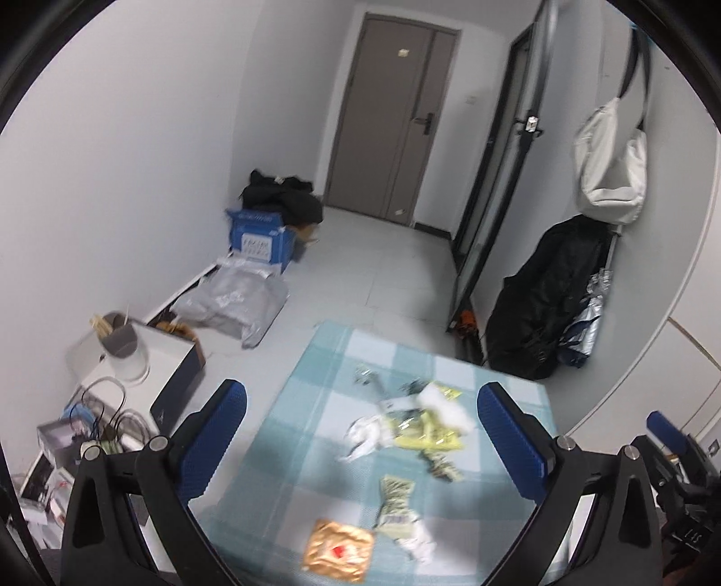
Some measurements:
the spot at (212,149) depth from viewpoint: 82.8 centimeters
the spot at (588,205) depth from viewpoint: 37.2 centimeters
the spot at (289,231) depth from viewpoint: 122.4 centimeters
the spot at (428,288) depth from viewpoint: 153.8 centimeters
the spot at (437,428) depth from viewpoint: 30.7 centimeters
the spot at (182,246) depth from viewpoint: 86.8 centimeters
